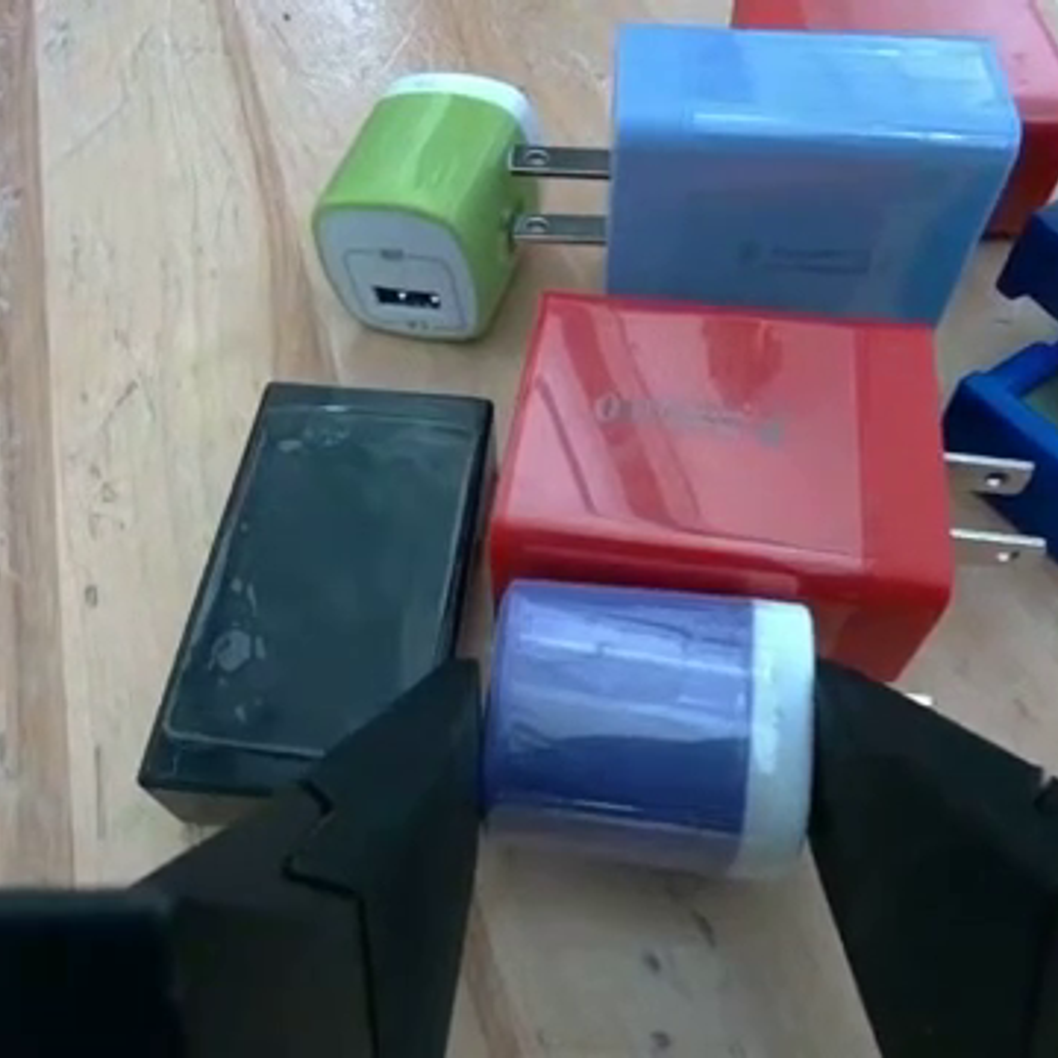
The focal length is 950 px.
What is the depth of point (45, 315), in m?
0.172
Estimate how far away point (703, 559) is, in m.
0.114
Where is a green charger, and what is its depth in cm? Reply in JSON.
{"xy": [427, 242], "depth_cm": 14.7}
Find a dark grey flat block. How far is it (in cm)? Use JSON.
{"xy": [327, 592], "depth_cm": 12.1}
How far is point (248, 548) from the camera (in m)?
0.125
